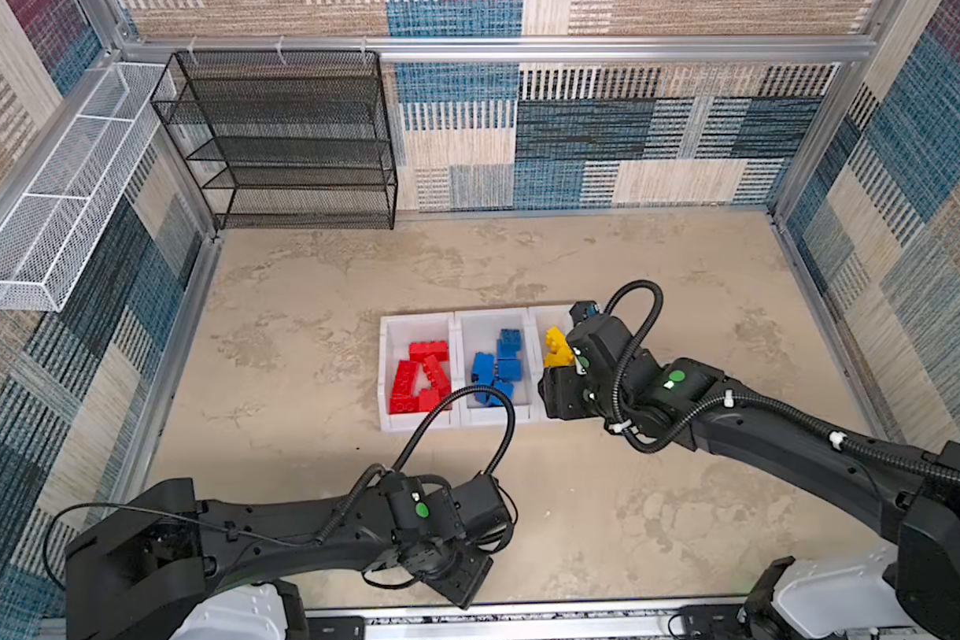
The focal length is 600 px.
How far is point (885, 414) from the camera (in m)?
0.972
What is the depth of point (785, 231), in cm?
125.4
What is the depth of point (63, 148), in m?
0.784
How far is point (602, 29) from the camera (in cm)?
96.4
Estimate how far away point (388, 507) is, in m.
0.571
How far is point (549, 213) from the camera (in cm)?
126.6
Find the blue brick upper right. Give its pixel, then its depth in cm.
(482, 374), 95.0 cm
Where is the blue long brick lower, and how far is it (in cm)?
(509, 368), 99.5 cm
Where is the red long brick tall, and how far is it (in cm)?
(403, 400), 94.2 cm
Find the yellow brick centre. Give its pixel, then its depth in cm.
(558, 348), 98.3 cm
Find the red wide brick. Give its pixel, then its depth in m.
(419, 351), 0.994 m
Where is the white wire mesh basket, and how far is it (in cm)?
(38, 259), 71.3 cm
